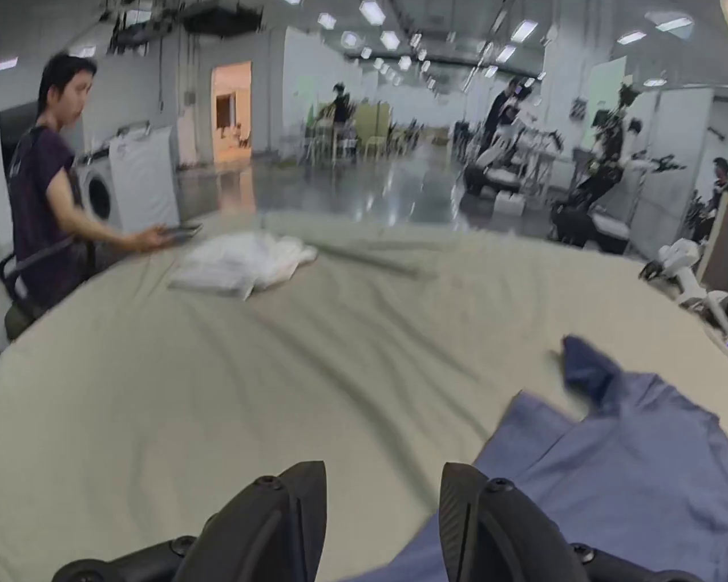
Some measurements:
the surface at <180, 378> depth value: 0.387 m.
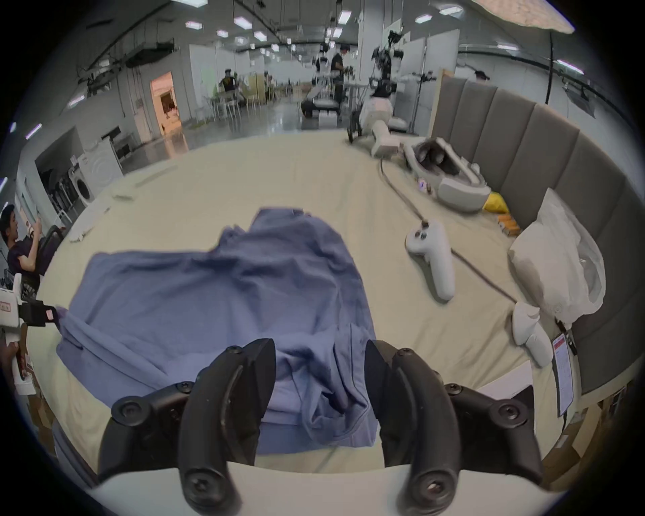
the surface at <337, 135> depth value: 0.655 m.
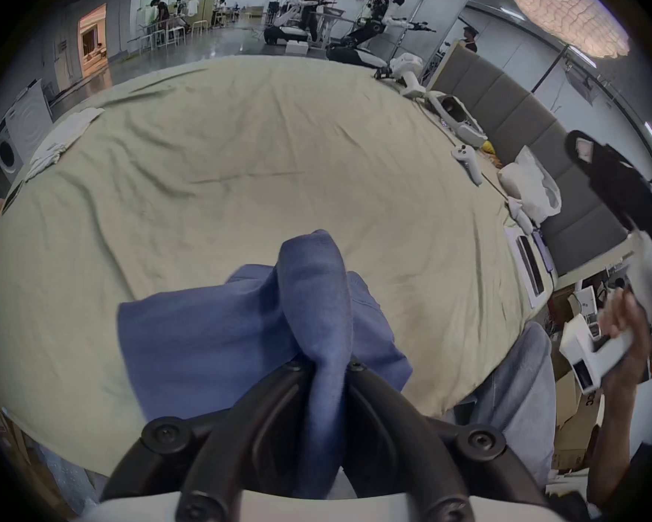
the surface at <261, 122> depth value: 0.305 m.
